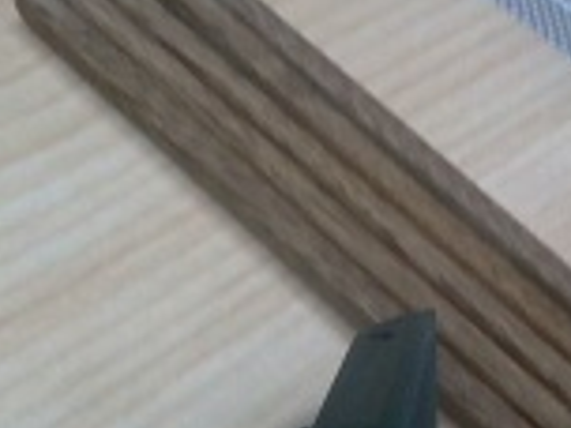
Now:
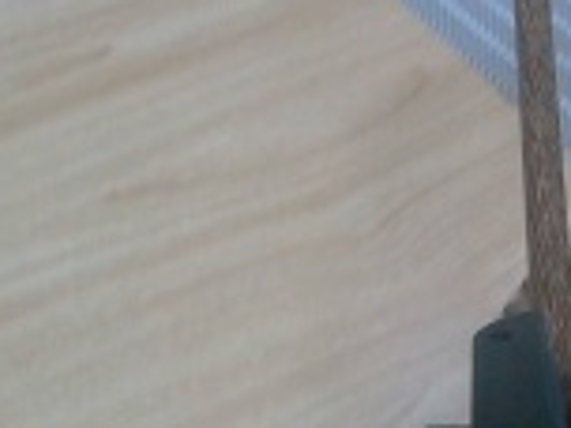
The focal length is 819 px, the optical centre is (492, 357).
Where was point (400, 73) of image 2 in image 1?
out of view
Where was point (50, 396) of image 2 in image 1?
out of view
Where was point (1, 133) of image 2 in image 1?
out of view
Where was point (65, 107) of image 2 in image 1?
out of view
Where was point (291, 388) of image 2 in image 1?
out of view
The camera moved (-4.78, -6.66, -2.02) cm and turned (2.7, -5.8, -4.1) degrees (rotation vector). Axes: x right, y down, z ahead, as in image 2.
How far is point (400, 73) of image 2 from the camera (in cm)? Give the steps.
Same point in image 1: out of view, so can't triangulate
Depth by eye ≈ 24.7 cm
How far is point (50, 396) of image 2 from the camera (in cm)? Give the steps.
Same point in image 1: out of view, so can't triangulate
Depth by eye ≈ 17.9 cm
